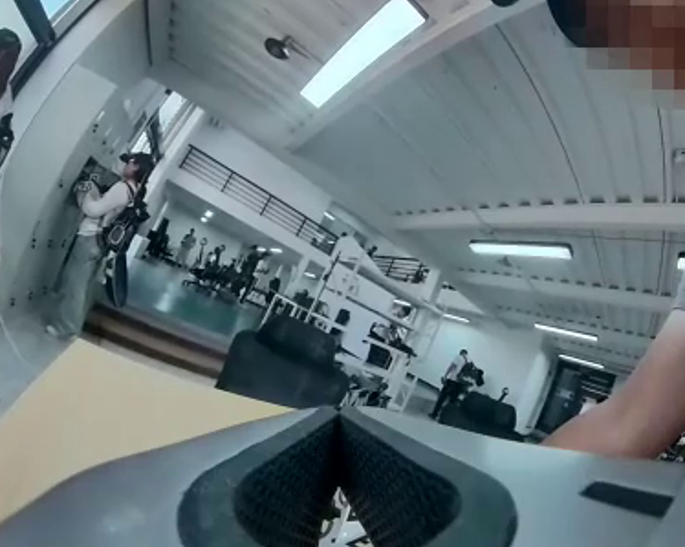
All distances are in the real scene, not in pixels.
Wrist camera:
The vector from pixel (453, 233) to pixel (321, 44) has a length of 2.7 metres.
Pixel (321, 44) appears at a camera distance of 1.8 metres.
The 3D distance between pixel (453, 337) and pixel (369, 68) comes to 4.3 metres.
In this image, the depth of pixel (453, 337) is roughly 4.6 metres.
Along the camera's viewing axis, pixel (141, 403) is 0.5 metres out.
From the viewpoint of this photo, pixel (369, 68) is 1.8 metres away.
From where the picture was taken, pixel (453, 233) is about 3.6 metres away.
